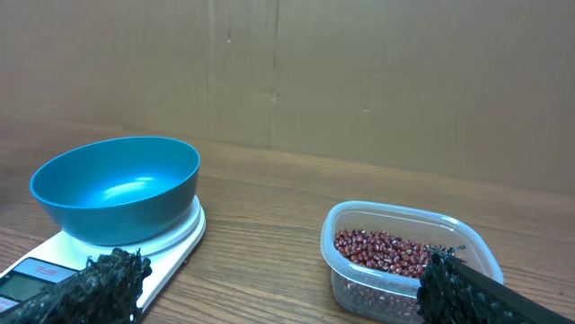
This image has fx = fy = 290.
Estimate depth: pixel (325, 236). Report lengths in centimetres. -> 28.6 centimetres
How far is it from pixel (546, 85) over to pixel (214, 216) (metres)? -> 0.583 metres
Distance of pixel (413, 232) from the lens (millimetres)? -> 332 millimetres
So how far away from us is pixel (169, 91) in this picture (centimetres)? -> 65.7 centimetres
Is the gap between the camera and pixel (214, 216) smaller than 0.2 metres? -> No
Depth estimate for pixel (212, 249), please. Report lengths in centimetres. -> 35.8 centimetres
